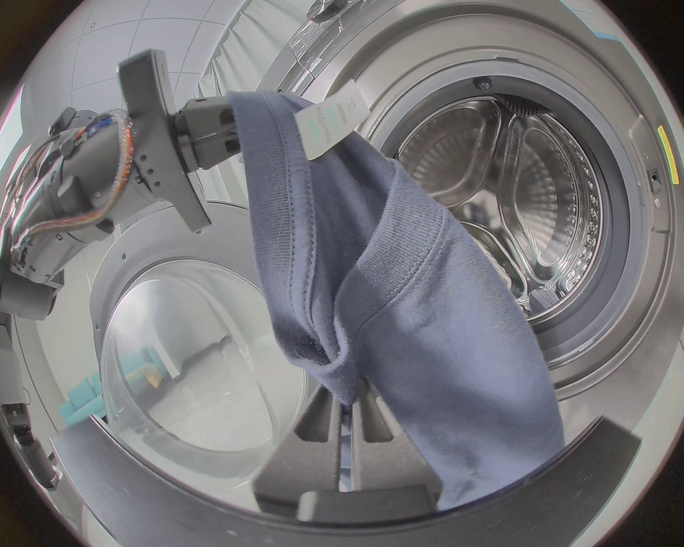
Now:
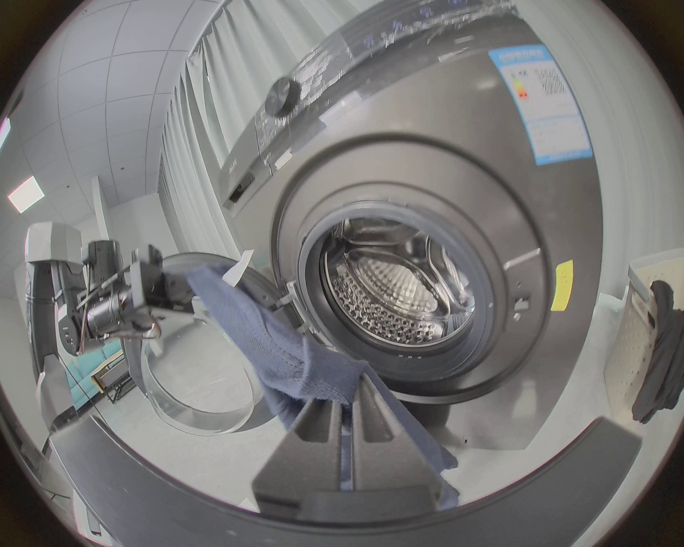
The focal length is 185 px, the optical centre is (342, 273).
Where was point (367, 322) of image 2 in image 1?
hidden
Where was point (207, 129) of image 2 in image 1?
hidden
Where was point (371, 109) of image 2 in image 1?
out of view
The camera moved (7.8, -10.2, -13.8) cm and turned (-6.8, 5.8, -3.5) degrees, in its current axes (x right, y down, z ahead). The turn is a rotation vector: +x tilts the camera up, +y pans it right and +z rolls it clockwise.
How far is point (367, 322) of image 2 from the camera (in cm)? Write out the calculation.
In image 1: hidden, so can't triangulate
Depth ≈ 47.9 cm
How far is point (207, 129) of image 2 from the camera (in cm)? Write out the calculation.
In image 1: hidden, so can't triangulate
Depth ≈ 99.2 cm
